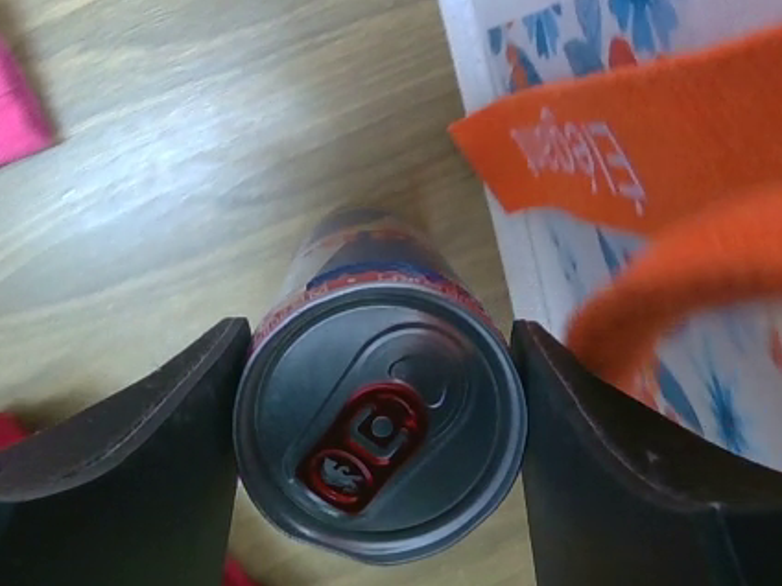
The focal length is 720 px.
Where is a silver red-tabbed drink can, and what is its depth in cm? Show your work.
Position in the image: (379, 419)
Edge pixels: (256, 330), (518, 470)
Size in the image = sqrt((518 - 256)**2 + (470 - 330)**2) = 297 px
Actual size ~ 5.1 cm
Depth = focal length * actual size / size in the image = 720 * 5.1 / 297 = 12.4 cm
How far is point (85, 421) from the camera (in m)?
0.092
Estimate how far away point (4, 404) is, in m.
0.268
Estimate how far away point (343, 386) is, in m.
0.123
